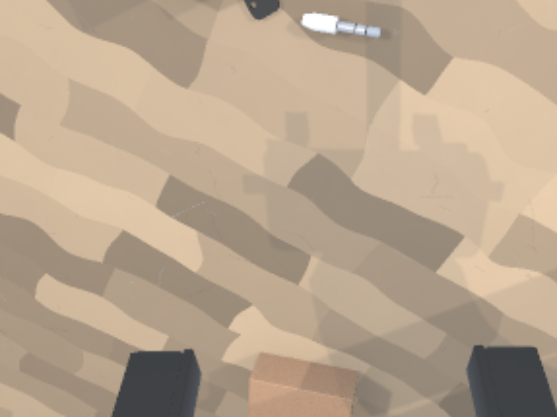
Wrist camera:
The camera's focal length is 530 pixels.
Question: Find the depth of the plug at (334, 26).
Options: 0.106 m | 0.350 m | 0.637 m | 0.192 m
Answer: 0.350 m

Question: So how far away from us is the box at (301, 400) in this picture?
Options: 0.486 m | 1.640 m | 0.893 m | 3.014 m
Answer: 0.486 m

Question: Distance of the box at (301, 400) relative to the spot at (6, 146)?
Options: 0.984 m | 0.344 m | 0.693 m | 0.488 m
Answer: 0.344 m

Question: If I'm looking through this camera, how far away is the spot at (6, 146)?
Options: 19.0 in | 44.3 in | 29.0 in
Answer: 19.0 in

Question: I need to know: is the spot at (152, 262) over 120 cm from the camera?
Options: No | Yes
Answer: No

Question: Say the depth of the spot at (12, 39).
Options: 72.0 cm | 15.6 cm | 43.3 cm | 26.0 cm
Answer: 43.3 cm

